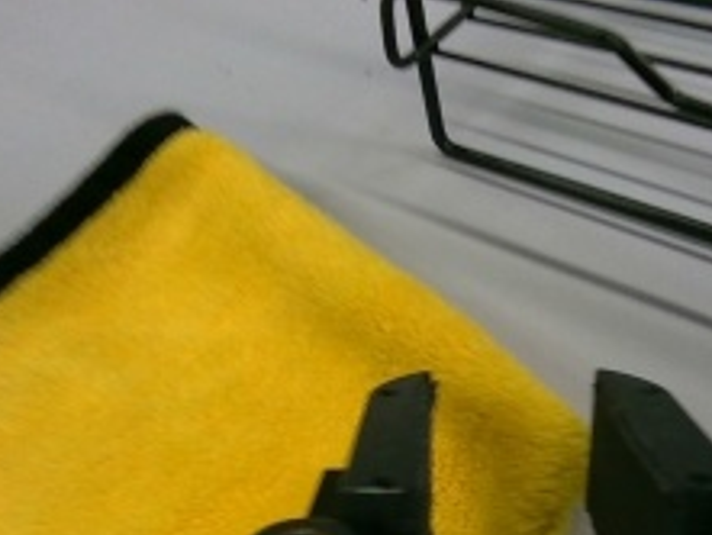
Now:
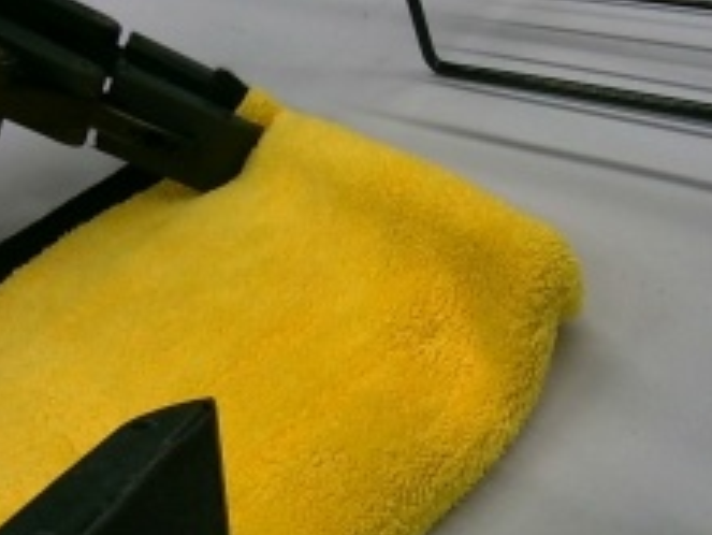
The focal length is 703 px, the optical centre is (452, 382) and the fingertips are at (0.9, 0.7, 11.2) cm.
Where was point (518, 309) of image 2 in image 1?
[527, 510]
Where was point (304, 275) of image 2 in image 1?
[274, 411]
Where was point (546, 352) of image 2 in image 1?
out of view
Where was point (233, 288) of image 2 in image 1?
[190, 419]
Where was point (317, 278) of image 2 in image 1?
[290, 417]
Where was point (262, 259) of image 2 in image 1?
[226, 383]
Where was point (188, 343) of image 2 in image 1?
[131, 487]
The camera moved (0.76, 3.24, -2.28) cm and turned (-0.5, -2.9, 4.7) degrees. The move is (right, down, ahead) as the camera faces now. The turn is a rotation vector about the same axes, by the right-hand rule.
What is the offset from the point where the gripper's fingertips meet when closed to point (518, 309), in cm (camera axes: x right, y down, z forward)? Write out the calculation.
In image 1: (527, 510)
Lens distortion: small
With the camera's turn undone = (527, 510) rotated by (0.5, 2.9, -4.7) degrees = (573, 496)
Disparity in y = 496 - 309 = 187 px
Pixels from centre = 496 - 382 = 114 px
Depth = (focal length * move down - pixels from centre * move ahead) / disparity = (703 * 3.24 - 114 * (-2.28)) / 187 = (2277.72 - (-259.92)) / 187 = 2537.64 / 187 = 13.6 cm
Right of the camera = (x - centre x) * depth / focal length = (518 - 452) * 13.6 / 703 = 1.3 cm
Down from the camera = (y - centre y) * depth / focal length = (309 - 382) * 13.6 / 703 = -1.4 cm
From the fingertips = (right, down, depth) - fingertips = (1.3, -1.4, 13.6) - (0.9, 0.7, 11.2) = (0.4, -2.1, 2.4) cm
Is that point where the fingertips would close? no
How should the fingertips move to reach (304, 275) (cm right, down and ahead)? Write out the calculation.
In image 1: (274, 411)
Lens distortion: small
With the camera's turn undone = (274, 411) rotated by (0.5, 2.9, -4.7) degrees = (314, 417)
Disparity in y = 417 - 275 = 142 px
Pixels from centre = 417 - 382 = 35 px
Depth = (focal length * move down - pixels from centre * move ahead) / disparity = (703 * 3.24 - 35 * (-2.28)) / 142 = (2277.72 - (-79.8)) / 142 = 2357.52 / 142 = 16.6 cm
Right of the camera = (x - centre x) * depth / focal length = (304 - 452) * 16.6 / 703 = -3.5 cm
Down from the camera = (y - centre y) * depth / focal length = (275 - 382) * 16.6 / 703 = -2.5 cm
From the fingertips = (right, down, depth) - fingertips = (-3.5, -2.5, 16.6) - (0.9, 0.7, 11.2) = (-4.4, -3.2, 5.4) cm
Is that point where the fingertips would close? no
